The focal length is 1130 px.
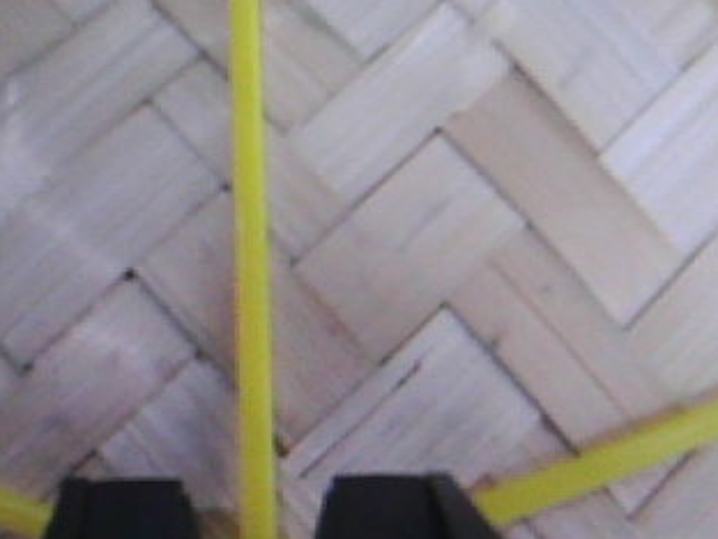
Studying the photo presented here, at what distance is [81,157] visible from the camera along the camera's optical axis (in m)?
0.139

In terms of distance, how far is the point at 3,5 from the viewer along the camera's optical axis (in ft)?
0.471

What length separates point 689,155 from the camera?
0.496 ft

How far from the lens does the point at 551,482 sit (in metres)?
0.138

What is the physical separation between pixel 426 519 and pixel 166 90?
0.065 m

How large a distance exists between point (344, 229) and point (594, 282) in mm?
32

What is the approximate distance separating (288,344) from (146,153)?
30 millimetres

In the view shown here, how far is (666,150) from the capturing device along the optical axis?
0.494ft

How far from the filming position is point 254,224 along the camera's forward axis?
13.7 cm

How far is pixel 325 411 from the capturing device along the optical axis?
0.135 m

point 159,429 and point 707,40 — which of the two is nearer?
point 159,429

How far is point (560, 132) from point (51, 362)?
70 millimetres

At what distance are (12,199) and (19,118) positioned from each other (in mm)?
11

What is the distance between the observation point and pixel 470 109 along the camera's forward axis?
146 mm

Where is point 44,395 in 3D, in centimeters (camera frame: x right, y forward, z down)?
(-3.8, 13.4, 1.5)

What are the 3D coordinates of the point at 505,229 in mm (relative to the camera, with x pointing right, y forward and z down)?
(18, 143, -5)

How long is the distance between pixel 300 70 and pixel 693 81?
0.052 m

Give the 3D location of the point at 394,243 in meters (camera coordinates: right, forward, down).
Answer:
(0.004, 0.140, -0.003)

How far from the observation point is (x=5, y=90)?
0.141 metres
